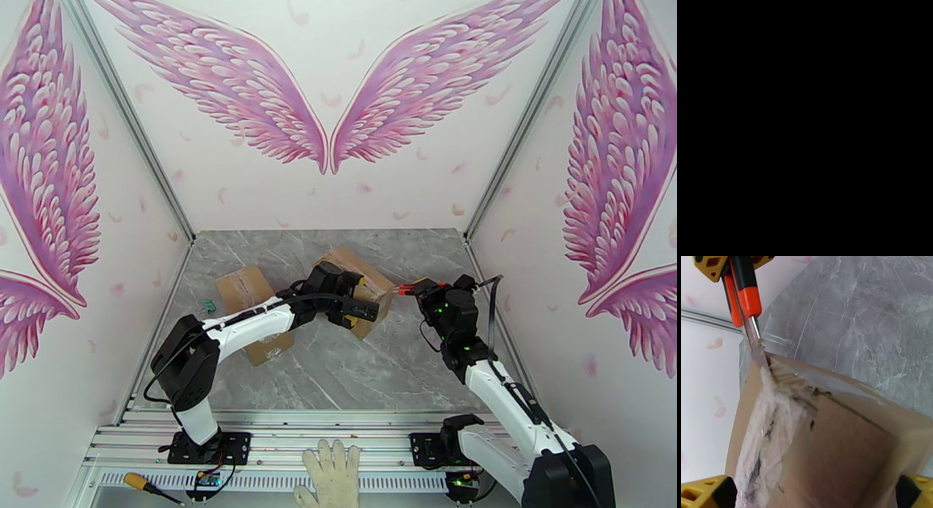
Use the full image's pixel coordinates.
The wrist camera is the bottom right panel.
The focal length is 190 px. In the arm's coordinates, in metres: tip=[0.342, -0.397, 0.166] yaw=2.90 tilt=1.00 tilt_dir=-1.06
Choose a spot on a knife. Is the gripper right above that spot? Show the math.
Knife: pixel (748, 298)
Where the gripper would land: (914, 452)
Gap right in the image ≈ -0.027 m
Gap up in the image ≈ 0.110 m
Image right, in the arm's axes = (cos(yaw), sin(yaw)) = (cos(2.90), sin(2.90)) = (-0.971, 0.239)
Image up, in the arm's axes = (-sin(yaw), cos(yaw)) = (-0.239, -0.971)
Move = gap right × image right + gap up × image up = -0.027 × (-0.971, 0.239) + 0.110 × (-0.239, -0.971) = (0.000, -0.113) m
Goal = tip + move = (0.342, -0.397) + (0.000, -0.113) = (0.342, -0.510) m
Length of the move = √(0.000² + (-0.113)²) = 0.113 m
Lined up (within 0.02 m)? 0.113 ≥ 0.02, so no
